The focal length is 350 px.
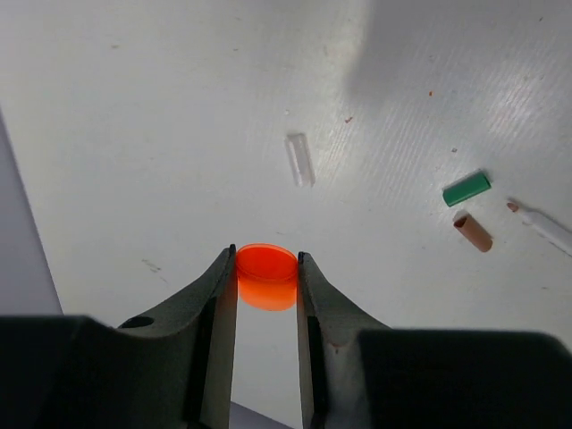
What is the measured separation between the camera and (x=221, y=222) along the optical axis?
34.6 cm

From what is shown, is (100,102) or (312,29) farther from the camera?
(100,102)

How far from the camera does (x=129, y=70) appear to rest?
0.926 ft

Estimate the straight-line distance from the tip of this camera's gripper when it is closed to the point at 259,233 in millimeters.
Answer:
191

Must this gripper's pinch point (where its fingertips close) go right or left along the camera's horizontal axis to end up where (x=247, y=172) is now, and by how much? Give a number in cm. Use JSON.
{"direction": "left", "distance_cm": 2.7}

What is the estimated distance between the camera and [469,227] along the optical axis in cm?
26.1

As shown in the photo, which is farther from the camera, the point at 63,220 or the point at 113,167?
the point at 63,220

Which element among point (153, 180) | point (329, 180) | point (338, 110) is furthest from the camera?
point (153, 180)

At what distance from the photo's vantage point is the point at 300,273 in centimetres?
12.0

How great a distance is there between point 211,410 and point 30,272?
0.53m

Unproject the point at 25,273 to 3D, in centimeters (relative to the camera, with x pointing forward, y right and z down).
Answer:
(47.6, -35.7, 7.7)

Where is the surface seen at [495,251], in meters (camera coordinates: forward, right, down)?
(0.273, 0.166, 0.027)

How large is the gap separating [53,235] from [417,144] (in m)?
0.46

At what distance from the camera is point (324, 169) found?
0.914ft

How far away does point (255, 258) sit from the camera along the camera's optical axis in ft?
0.45

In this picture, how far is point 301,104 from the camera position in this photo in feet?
0.83

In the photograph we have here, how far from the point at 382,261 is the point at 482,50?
17.8 centimetres

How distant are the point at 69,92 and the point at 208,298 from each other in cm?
31.4

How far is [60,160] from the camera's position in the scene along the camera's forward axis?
0.37 metres

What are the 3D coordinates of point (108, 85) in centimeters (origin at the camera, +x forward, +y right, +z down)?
(29.6, -15.1, -11.2)

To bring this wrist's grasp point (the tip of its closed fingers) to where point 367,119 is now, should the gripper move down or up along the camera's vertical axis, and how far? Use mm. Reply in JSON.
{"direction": "up", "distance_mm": 86}

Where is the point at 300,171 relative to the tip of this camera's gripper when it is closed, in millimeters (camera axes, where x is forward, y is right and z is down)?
(137, 19, -55)

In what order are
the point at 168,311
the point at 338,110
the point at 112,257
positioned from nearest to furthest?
the point at 168,311 < the point at 338,110 < the point at 112,257

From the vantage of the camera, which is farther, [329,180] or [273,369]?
[273,369]

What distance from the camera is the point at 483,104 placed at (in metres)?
0.22

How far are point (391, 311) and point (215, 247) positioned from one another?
18.9 cm
